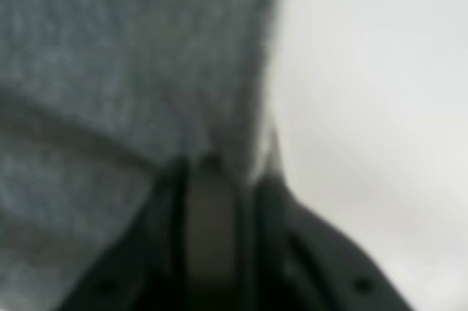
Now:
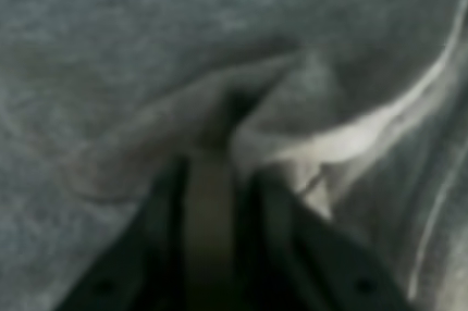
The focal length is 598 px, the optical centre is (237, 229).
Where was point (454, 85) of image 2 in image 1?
out of view
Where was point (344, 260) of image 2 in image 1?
on the gripper
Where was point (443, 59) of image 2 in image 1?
out of view
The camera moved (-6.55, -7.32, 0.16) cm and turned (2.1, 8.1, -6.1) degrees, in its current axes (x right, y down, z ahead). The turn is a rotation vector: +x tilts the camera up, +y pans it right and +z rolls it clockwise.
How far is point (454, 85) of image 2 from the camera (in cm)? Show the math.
In image 1: out of view, so can't triangulate
Depth by eye: about 10.9 cm
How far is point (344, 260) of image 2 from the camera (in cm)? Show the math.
In image 1: it moves with the camera, so can't triangulate
Depth by eye: about 8.9 cm
